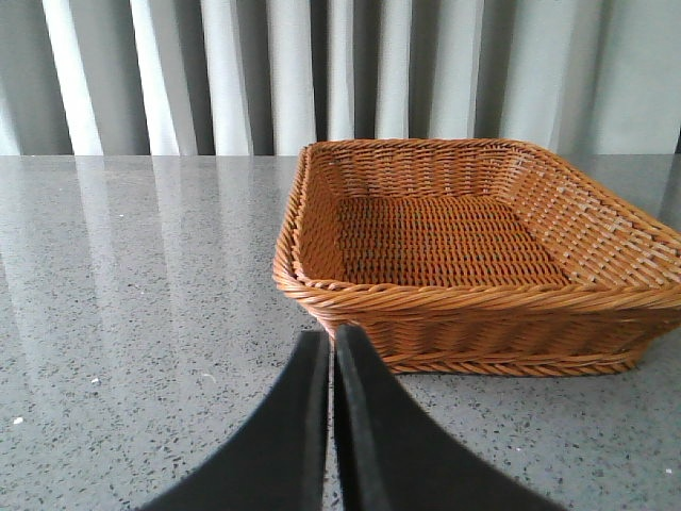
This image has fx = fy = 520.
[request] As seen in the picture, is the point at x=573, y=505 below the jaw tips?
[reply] yes
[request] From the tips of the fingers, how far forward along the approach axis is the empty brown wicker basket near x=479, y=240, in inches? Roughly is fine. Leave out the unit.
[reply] 13
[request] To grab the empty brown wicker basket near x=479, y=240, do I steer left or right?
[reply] right
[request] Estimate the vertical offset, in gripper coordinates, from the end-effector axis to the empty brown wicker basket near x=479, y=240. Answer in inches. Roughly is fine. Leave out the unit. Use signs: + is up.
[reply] -4
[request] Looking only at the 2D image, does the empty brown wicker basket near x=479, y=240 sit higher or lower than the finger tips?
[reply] higher
